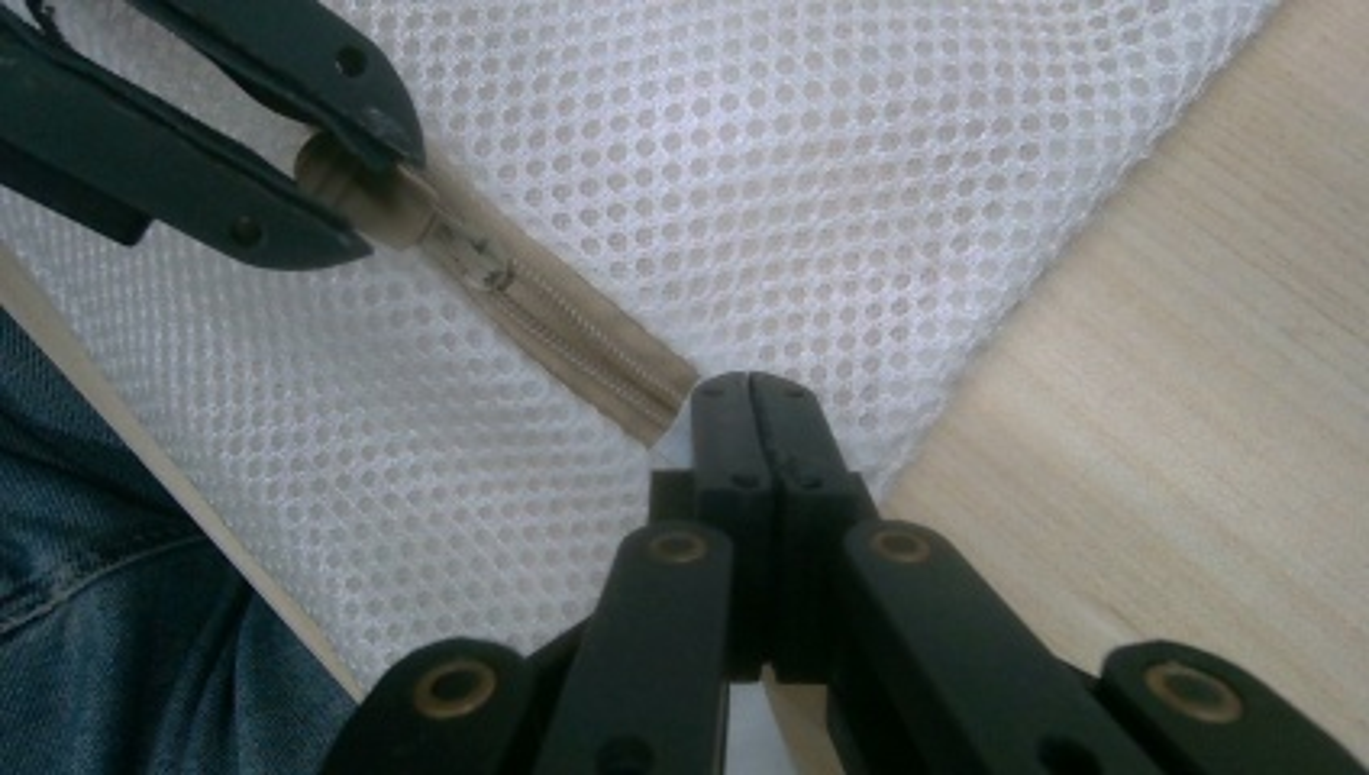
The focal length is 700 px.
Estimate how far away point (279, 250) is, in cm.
7.5
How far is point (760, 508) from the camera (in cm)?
6.5
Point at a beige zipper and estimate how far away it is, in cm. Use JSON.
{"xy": [411, 208], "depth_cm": 9.1}
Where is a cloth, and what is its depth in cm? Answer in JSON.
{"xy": [159, 673], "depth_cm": 19.4}
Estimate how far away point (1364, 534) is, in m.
0.102
